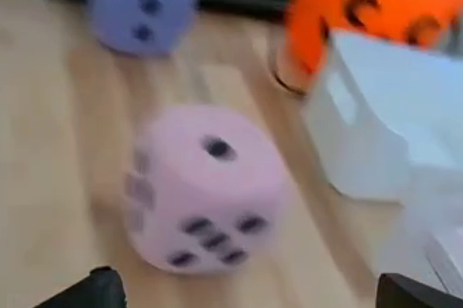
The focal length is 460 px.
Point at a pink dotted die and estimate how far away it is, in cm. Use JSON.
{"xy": [201, 188], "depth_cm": 23.9}
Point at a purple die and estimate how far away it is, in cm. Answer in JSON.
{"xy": [141, 0], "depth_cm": 38.4}
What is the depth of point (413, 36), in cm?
43.9
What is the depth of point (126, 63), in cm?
41.8
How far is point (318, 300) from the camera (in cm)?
32.0
